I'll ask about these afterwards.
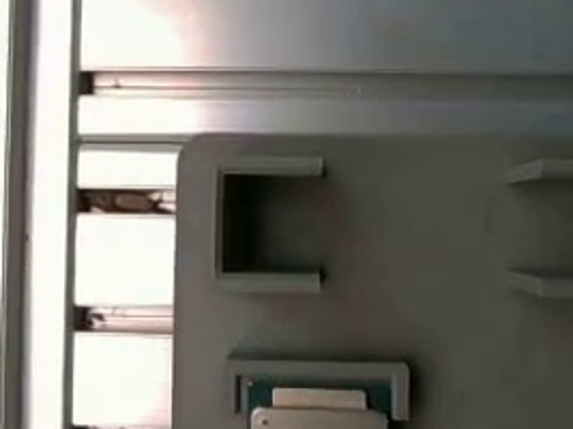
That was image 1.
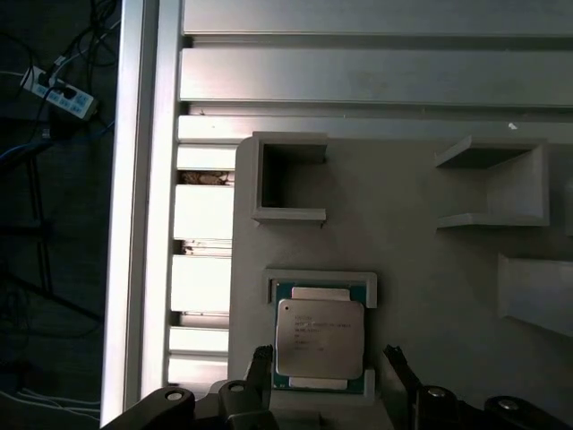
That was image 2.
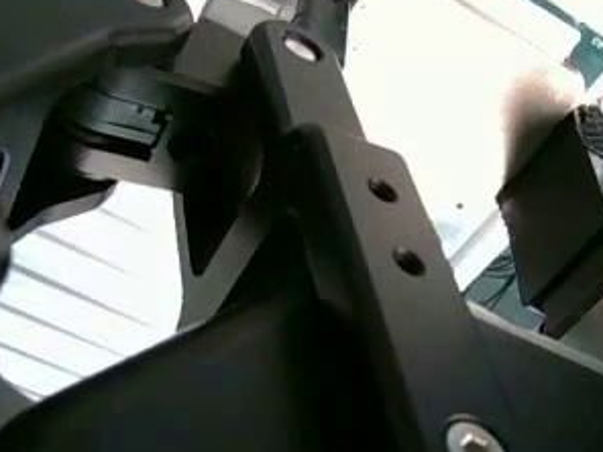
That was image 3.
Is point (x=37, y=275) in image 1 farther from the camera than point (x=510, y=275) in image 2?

Yes

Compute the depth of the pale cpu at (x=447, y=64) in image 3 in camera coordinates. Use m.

0.145 m

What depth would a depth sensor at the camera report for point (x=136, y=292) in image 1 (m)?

0.286 m

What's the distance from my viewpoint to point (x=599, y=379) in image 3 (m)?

0.096 m

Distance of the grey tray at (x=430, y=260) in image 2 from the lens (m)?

0.186 m

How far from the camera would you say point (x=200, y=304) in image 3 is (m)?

0.112 m

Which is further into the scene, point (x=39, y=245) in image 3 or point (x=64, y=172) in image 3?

Point (x=39, y=245) in image 3

